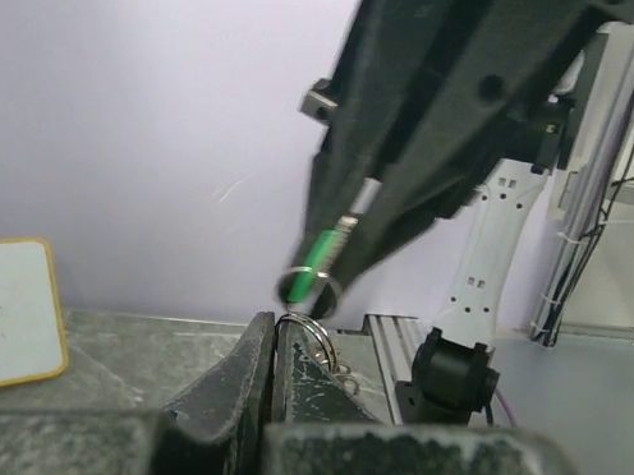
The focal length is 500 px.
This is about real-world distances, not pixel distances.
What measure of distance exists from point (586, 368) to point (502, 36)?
0.798 metres

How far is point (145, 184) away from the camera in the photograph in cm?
76.5

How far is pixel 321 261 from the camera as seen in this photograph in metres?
0.141

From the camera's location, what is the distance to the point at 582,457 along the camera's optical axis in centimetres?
59.8

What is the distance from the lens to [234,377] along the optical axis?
97mm

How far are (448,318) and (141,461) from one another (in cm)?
52.1

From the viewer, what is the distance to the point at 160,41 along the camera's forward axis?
0.696 m

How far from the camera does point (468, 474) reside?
0.114 ft

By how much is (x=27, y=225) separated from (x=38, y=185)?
0.072m

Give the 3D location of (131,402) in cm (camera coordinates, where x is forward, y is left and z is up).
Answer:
(59.3, 22.8, -20.3)

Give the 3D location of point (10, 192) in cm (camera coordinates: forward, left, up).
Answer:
(76.1, 47.5, 7.1)

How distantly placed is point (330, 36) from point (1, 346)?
1.915 ft

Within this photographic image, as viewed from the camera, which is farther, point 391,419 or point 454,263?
point 454,263

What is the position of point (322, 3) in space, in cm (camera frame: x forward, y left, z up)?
(68.7, -0.7, 31.3)

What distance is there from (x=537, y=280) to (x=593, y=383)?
0.182 m

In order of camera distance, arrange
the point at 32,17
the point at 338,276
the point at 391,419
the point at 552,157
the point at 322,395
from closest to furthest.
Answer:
the point at 322,395
the point at 338,276
the point at 552,157
the point at 391,419
the point at 32,17

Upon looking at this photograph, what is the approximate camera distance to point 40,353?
600 mm

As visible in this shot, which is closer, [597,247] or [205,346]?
[205,346]

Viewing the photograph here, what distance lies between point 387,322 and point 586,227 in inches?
13.34

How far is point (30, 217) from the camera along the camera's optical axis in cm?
77.6

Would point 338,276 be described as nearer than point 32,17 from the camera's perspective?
Yes

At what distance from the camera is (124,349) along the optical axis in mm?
691

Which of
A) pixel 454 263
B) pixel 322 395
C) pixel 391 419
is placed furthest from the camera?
pixel 454 263
